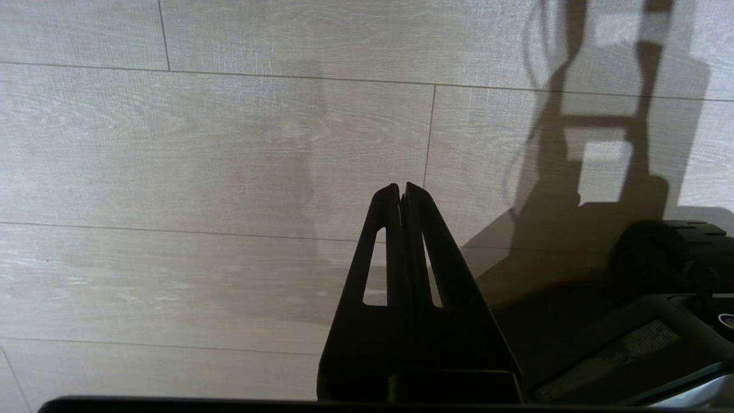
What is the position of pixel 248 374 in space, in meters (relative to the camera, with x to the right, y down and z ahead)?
(-0.189, 0.257, 0.582)

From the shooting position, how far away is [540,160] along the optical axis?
0.43 m

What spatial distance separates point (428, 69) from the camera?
15.42 inches

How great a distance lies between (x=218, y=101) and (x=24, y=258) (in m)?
0.37

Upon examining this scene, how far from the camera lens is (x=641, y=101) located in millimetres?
398

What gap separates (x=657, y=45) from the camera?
1.232 ft

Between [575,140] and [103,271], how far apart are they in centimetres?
62.6

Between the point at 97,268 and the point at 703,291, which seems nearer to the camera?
the point at 703,291

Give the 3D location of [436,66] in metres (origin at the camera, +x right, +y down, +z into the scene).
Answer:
(0.070, -0.148, 0.390)

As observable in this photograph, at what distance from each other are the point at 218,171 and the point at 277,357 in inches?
11.67

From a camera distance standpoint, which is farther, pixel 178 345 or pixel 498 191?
pixel 178 345

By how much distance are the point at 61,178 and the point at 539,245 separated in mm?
599

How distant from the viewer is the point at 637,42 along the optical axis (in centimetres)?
37.5

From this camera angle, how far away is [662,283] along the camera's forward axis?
0.38 metres

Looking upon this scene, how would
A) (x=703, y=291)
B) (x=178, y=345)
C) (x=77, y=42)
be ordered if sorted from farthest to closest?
(x=178, y=345) > (x=77, y=42) > (x=703, y=291)

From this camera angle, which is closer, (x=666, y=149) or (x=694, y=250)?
(x=694, y=250)

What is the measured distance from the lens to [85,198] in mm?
466

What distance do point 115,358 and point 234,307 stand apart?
0.23 metres

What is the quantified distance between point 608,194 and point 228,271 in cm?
48.6

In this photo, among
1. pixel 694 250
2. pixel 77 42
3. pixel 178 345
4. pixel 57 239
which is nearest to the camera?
pixel 694 250

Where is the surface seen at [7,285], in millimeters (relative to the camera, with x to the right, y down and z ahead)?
(-515, 108, 527)

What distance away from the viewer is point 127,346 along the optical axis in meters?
0.57

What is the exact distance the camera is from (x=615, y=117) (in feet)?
1.33
